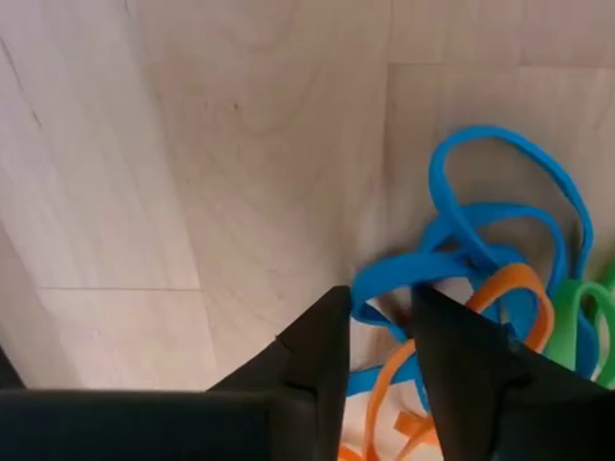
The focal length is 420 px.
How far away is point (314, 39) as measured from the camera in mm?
79

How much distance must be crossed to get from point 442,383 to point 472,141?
0.171 feet

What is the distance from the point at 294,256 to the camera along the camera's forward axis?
10.5cm

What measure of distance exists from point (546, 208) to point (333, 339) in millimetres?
60

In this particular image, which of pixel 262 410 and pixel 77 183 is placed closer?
pixel 262 410

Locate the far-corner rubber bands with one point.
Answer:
(500, 288)

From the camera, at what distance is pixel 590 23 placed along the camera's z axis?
0.071 m

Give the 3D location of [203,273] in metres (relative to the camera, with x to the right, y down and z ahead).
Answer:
(-0.027, 0.011, 0.111)

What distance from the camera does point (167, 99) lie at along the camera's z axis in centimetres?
8.8

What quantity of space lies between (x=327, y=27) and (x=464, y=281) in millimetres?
64

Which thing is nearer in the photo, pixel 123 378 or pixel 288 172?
pixel 288 172

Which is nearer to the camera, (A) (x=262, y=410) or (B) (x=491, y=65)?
(A) (x=262, y=410)

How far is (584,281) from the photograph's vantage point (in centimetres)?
9.1

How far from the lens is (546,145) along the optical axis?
8.4 centimetres

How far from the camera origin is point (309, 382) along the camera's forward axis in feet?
0.189

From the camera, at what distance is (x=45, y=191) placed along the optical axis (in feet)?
0.337

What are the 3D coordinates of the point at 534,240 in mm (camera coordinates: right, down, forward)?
(54, 2, 94)

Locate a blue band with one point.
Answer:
(387, 278)

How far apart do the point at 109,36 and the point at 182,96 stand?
0.053 ft
